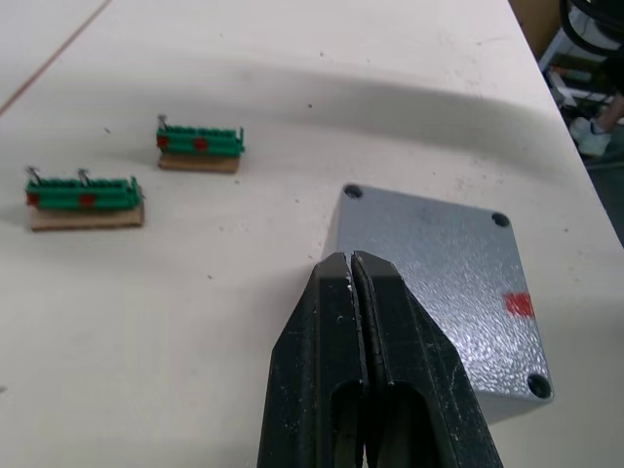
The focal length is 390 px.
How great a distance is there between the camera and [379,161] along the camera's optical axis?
242 millimetres

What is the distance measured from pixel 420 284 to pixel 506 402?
43mm

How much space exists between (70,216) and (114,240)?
0.024 meters

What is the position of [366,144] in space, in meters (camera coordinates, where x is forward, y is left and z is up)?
(0.248, -0.033, 0.057)

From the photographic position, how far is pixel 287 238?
0.643 feet

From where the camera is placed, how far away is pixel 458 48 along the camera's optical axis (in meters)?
0.350

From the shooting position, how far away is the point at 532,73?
0.356 metres

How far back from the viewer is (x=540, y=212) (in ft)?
0.792

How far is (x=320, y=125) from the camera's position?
0.823 feet

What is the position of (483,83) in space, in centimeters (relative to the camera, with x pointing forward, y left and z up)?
(32.5, -14.4, 12.8)

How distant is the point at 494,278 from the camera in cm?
13.6

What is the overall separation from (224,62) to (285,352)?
0.259m

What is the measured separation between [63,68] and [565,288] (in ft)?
1.088

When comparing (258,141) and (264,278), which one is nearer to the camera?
(264,278)

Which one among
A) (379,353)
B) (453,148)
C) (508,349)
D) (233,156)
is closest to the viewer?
(379,353)

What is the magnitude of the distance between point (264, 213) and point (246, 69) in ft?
0.420

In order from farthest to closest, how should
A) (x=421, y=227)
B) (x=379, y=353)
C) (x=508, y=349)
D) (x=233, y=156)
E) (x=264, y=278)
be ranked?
(x=233, y=156) → (x=264, y=278) → (x=421, y=227) → (x=508, y=349) → (x=379, y=353)

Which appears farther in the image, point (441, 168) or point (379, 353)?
point (441, 168)

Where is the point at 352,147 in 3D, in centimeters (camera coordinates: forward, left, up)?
(24.5, -2.4, 5.4)

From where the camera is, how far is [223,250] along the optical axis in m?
0.187

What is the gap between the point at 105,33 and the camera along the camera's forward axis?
274 mm

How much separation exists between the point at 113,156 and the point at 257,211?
0.285ft

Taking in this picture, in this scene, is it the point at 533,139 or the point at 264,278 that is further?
the point at 533,139
